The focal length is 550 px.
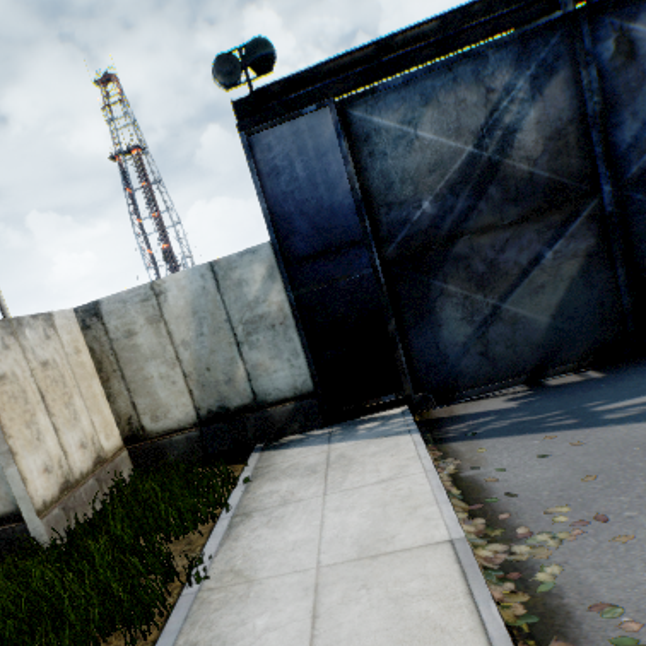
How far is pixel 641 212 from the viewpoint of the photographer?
396 inches

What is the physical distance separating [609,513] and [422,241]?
5.88m

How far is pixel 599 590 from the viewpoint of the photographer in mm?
4313

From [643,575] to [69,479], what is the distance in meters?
7.88

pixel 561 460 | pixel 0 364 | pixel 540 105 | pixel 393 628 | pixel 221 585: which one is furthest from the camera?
pixel 540 105

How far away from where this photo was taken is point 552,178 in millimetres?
10029

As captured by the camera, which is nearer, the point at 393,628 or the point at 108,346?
the point at 393,628

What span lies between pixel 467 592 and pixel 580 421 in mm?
4345

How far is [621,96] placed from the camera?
991 centimetres

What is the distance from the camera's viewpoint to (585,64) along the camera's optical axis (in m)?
9.86

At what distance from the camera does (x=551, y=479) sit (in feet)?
21.0

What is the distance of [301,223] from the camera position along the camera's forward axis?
1012 centimetres

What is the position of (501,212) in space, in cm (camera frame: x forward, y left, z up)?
(1012, -297, 178)

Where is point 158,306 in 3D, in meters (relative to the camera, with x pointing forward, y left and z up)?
(10.35, 3.20, 0.28)

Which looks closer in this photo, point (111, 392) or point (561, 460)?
point (561, 460)

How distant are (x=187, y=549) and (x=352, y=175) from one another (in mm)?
6751

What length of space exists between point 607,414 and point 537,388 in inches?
79.1

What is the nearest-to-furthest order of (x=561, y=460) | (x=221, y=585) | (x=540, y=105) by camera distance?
(x=221, y=585)
(x=561, y=460)
(x=540, y=105)

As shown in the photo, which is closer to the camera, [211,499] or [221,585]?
[221,585]

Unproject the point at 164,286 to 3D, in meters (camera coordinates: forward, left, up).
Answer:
(10.32, 3.04, 0.66)

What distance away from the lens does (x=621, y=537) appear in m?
4.95

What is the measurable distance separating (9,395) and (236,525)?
400cm

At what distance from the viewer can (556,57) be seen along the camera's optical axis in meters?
9.89
